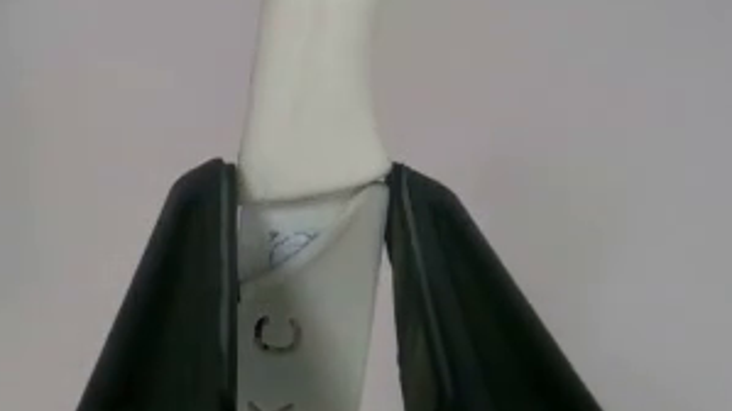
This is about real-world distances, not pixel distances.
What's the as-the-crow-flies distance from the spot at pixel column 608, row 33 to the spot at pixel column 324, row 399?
Roughly 38.7 centimetres
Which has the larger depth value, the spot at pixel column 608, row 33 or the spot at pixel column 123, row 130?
The spot at pixel column 608, row 33
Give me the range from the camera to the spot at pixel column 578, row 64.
Roughly 45.0 centimetres
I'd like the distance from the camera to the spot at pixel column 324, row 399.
Roughly 12.2 centimetres
